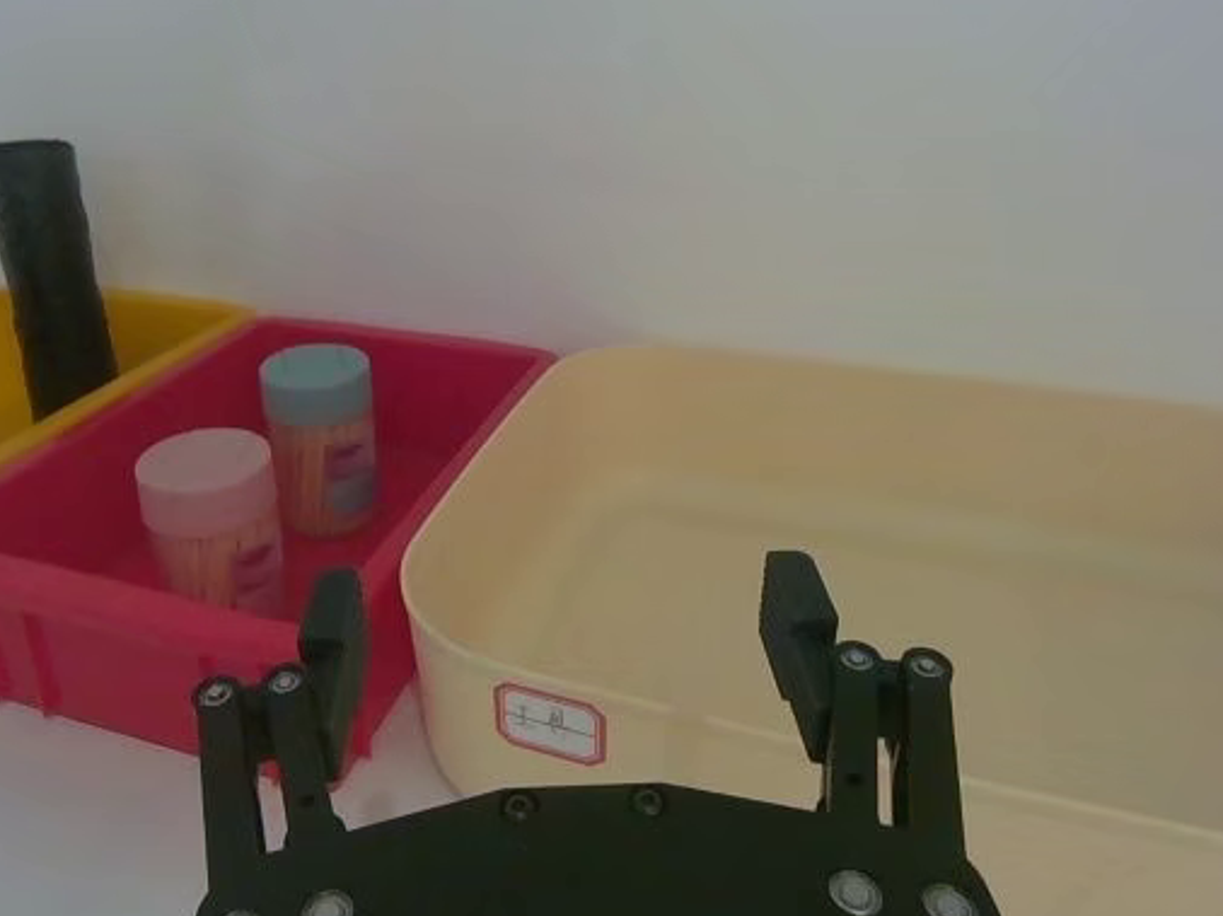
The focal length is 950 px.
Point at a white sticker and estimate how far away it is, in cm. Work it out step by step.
Location: (552, 721)
Edges: (496, 708), (605, 739)
Size in pixels = √((605 - 496)² + (739 - 708)²) = 113 px
True size ≈ 3.1 cm
Distance = focal length · true size / size in pixels = 950 · 3.1 / 113 = 26.1 cm
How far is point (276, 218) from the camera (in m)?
0.520
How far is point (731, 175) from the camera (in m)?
0.436
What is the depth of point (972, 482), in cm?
44.3
